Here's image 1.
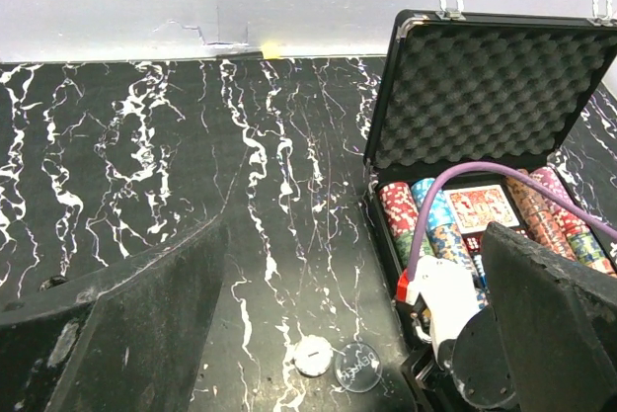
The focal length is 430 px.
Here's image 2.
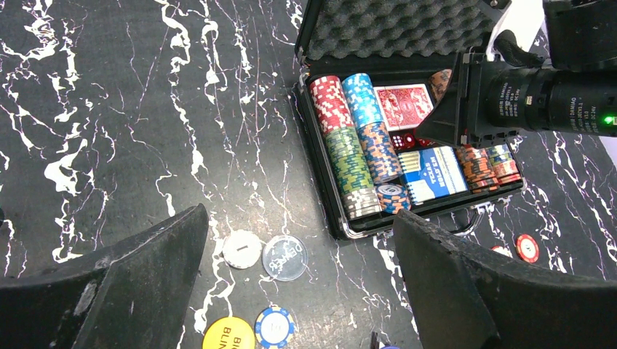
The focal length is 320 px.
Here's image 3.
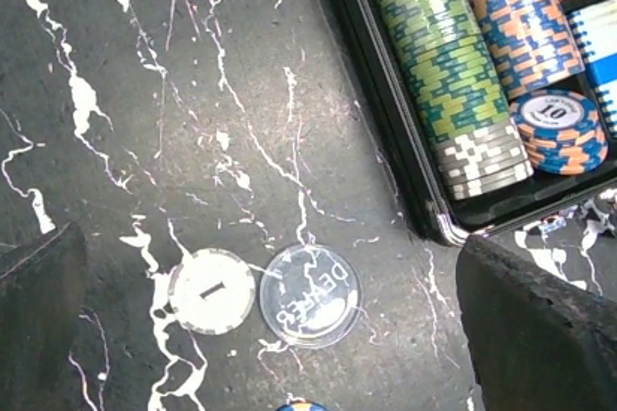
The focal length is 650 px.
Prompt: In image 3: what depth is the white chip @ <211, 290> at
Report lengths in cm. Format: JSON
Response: {"value_cm": 30}

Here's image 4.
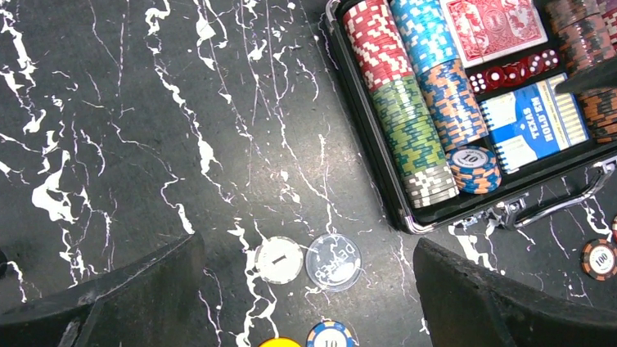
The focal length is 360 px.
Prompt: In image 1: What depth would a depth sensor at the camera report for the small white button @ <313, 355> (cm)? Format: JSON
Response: {"value_cm": 43}

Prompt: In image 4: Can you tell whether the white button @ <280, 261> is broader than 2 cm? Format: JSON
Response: {"value": true}

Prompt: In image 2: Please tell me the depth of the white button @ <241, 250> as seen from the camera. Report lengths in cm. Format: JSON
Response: {"value_cm": 33}

